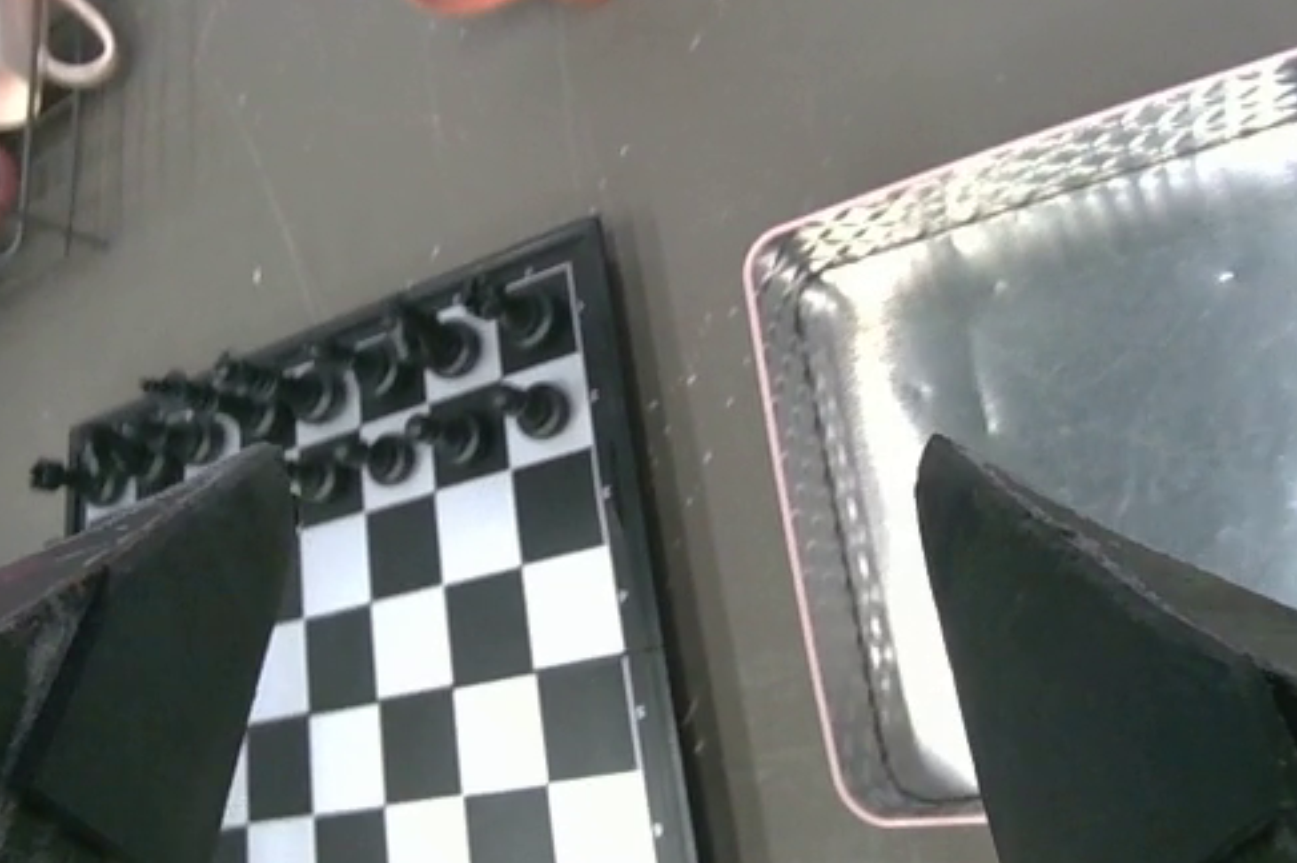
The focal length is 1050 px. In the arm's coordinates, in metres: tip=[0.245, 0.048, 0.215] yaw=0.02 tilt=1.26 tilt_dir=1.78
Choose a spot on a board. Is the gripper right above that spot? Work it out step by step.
Board: at (459, 763)
Where the gripper would land: (952, 583)
Offset right in the image ≈ -0.171 m
Offset up in the image ≈ -0.056 m
Image right, in the arm's axes = (cos(yaw), sin(yaw)) = (cos(0.02), sin(0.02)) = (1.000, 0.020)
Image up, in the arm's axes = (-sin(yaw), cos(yaw)) = (-0.020, 1.000)
Move = offset right × image right + offset up × image up = -0.171 × (1.000, 0.020) + (-0.056) × (-0.020, 1.000) = (-0.170, -0.059) m
Target = tip + move = (0.245, 0.048) + (-0.170, -0.059) = (0.075, -0.011) m
Length of the move = √((-0.170)² + (-0.059)²) = 0.180 m
Lined up (within 0.02 m)? 0.180 ≥ 0.02, so no
